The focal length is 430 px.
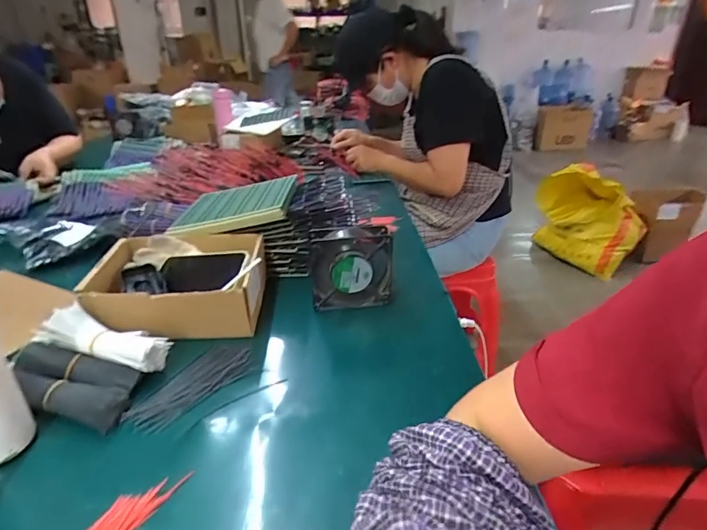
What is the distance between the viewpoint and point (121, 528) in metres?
0.369

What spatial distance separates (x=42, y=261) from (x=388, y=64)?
2.881 feet

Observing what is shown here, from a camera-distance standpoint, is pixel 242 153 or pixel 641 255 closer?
pixel 242 153

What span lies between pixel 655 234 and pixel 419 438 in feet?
8.255

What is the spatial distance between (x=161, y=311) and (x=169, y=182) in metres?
0.575

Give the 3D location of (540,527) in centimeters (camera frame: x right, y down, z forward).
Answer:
(12.4, 17.4, 28.7)

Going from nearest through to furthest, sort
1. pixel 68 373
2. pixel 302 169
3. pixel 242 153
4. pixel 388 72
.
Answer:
pixel 68 373 < pixel 388 72 < pixel 242 153 < pixel 302 169

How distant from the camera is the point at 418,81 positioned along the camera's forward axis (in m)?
1.117

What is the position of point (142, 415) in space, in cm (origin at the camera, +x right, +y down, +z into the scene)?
(-23.6, 16.8, 48.4)

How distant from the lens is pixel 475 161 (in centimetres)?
116.6

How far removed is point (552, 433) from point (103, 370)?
1.607 ft

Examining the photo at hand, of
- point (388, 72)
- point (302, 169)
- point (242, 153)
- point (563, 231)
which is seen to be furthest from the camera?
point (563, 231)

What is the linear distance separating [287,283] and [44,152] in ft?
3.927

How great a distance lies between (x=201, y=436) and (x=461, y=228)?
3.029 ft

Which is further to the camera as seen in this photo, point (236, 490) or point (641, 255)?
point (641, 255)

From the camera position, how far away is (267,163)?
4.112ft

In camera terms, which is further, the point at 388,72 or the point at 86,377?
the point at 388,72

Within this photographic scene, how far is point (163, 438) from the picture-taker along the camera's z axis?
0.458m

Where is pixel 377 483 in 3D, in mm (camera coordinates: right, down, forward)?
(18, 160, 317)

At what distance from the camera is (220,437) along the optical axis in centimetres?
45.4

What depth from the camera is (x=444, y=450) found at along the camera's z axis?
293mm

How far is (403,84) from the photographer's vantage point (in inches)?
47.67

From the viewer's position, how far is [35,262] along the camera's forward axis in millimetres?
785
